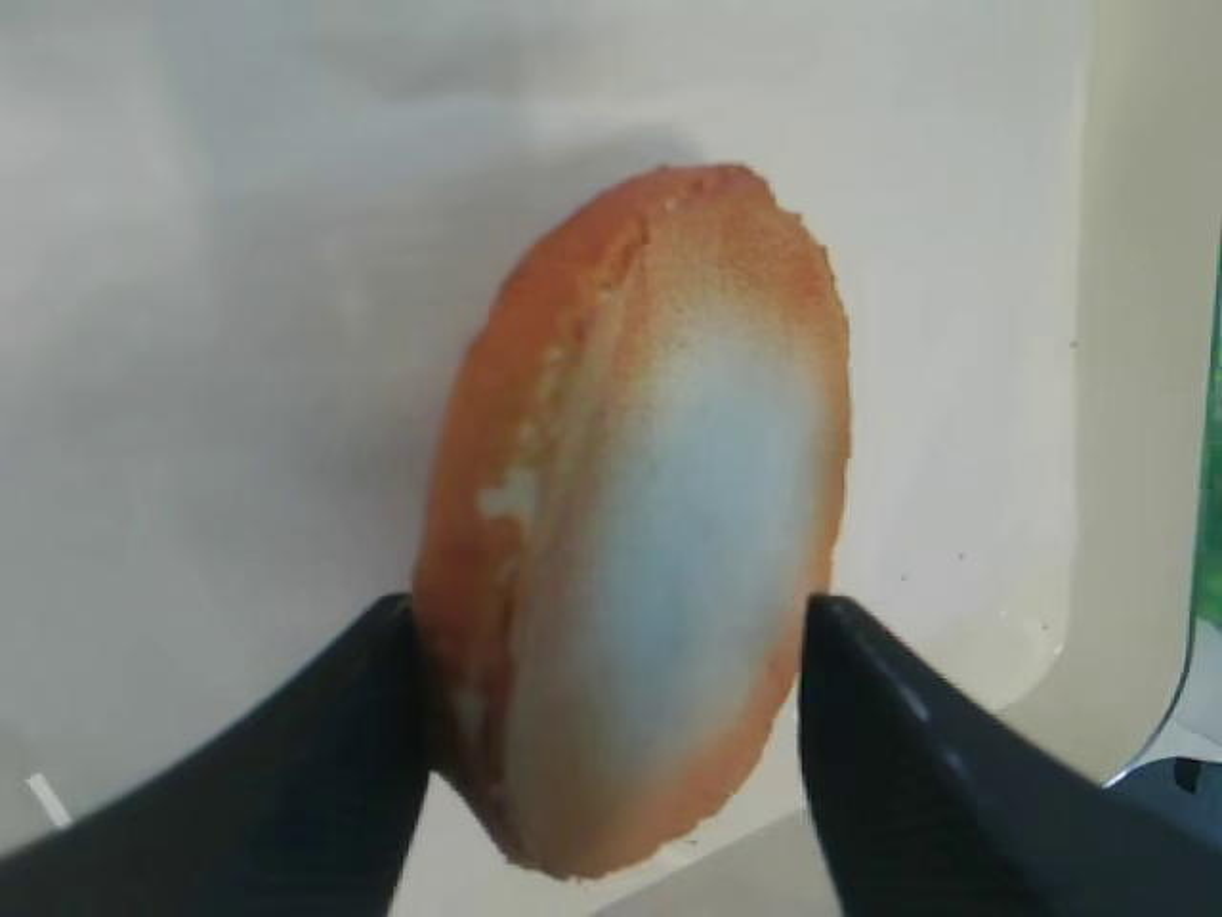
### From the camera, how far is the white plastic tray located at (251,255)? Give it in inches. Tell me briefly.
About 5.0 inches from the camera.

